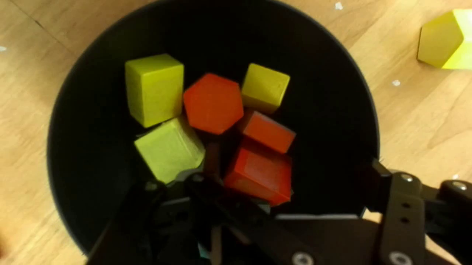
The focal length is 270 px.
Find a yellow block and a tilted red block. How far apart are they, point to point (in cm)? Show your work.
Yellow block: at (155, 92), depth ≈ 15.2 cm
Tilted red block: at (262, 174), depth ≈ 16.8 cm
Offset across the image ≈ 7.9 cm
Depth offset = 16.8 − 15.2 = 1.6 cm
Distance = √(offset across the image² + depth offset²) = √(7.9² + 1.6²) = 8.1 cm
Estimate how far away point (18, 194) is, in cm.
19.1
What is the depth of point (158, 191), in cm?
10.6
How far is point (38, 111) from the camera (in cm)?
18.2
